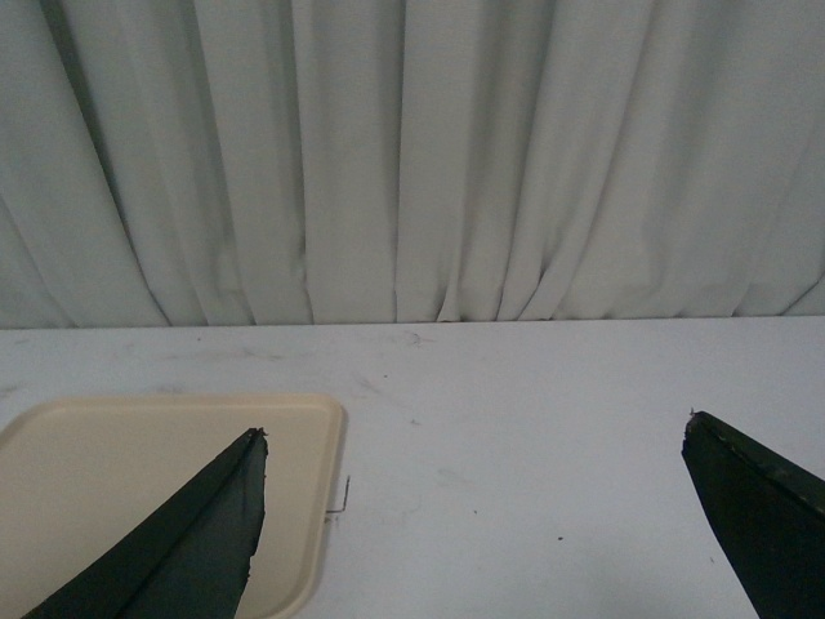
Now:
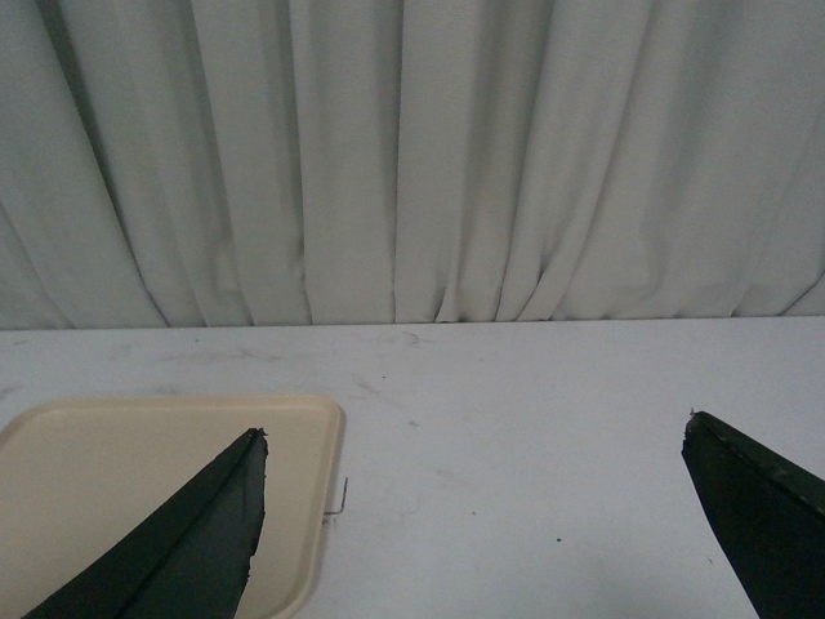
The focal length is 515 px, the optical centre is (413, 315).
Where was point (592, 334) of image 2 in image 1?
[593, 334]
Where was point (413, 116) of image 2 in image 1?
[415, 116]
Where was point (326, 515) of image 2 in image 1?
[328, 513]
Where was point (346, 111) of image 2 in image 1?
[348, 110]
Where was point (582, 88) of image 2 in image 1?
[583, 88]
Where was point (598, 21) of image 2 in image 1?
[600, 21]
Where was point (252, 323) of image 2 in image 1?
[253, 322]
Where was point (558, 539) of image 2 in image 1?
[560, 538]
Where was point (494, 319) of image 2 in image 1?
[495, 318]
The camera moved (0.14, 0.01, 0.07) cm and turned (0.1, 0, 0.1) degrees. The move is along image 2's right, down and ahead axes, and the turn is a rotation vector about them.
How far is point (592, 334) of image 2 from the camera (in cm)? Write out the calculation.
Match in image 1: (593, 334)
Lens distortion: small
Corrected for the turn = (593, 334) rotated by (-0.1, 0, -0.1) degrees = (593, 335)
Shift in x = 593 - 592 = 1 px, too small to triangulate
Depth ≈ 62.4 cm
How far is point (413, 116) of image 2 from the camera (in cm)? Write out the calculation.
Match in image 1: (415, 116)
Lens distortion: small
Corrected for the turn = (415, 116) rotated by (-0.1, 0, -0.1) degrees = (415, 117)
Shift in x = 415 - 413 = 2 px, too small to triangulate
Depth ≈ 47.6 cm
